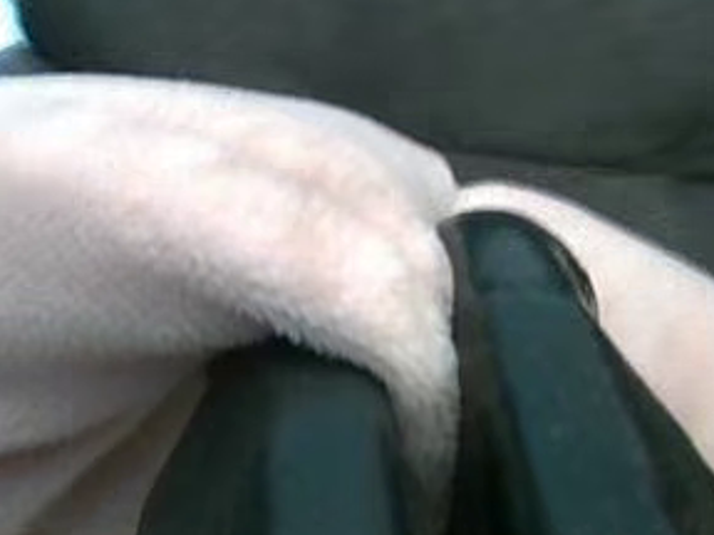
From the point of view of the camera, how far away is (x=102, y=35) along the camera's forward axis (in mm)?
743

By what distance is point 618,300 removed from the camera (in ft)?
0.318

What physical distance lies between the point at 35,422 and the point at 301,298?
0.025 metres

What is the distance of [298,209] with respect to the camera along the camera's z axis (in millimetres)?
68

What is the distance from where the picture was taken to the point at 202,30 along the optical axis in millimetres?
730

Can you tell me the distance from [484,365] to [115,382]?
0.087 feet

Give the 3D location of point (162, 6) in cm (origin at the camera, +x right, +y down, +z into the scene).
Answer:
(-14.4, -19.3, 73.1)

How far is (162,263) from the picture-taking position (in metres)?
0.065

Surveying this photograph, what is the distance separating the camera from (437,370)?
6.7cm

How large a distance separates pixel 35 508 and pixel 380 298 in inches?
1.41

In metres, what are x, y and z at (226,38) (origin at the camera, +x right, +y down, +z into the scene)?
(-0.096, -0.167, 0.729)

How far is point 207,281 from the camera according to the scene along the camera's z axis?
0.212ft

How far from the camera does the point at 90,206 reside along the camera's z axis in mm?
66

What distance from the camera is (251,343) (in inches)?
2.64

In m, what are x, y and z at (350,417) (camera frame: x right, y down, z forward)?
(0.000, 0.009, 0.061)
